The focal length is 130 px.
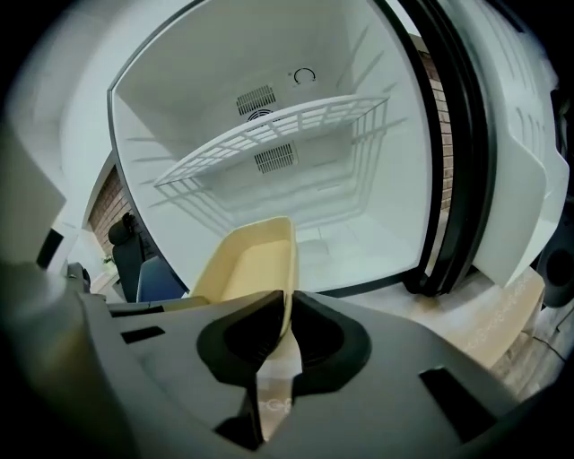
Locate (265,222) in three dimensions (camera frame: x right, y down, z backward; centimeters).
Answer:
(-3.4, -0.6, -19.7)

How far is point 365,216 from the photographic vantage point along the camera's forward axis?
0.290m

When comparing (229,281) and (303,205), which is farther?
(303,205)

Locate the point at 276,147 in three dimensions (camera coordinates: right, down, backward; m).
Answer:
(-0.026, -0.185, -0.289)

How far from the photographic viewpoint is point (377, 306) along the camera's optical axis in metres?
0.165

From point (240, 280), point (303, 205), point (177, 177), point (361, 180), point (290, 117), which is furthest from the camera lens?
point (303, 205)

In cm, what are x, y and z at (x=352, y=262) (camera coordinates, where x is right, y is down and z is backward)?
(10.7, 5.8, -20.7)

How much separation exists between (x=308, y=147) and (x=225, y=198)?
253 mm

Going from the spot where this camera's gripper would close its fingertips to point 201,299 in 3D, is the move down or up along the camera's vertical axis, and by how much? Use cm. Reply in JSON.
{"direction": "down", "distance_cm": 3.1}

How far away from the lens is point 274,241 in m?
0.206

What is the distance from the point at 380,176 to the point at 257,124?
0.645 ft

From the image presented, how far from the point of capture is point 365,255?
0.687ft

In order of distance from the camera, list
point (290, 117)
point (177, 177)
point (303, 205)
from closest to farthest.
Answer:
point (290, 117)
point (177, 177)
point (303, 205)

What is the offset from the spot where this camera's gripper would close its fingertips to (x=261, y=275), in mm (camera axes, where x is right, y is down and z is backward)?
(-26, 9, -58)

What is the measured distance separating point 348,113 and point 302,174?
0.571 feet

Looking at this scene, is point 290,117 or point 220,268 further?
point 220,268

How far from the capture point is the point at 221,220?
34.1cm

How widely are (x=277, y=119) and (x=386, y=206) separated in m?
0.209

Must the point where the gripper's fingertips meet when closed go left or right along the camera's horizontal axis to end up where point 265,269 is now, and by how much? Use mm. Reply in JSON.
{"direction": "left", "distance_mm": 23}

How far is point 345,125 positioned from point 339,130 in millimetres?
28

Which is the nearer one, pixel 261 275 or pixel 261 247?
pixel 261 275

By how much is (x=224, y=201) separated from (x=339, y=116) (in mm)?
330

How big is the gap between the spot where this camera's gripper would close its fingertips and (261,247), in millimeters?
106

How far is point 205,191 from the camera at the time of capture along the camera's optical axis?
0.302 meters

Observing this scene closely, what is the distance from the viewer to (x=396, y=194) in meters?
0.160

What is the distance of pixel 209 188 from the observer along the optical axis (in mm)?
317

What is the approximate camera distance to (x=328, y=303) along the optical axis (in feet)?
0.264
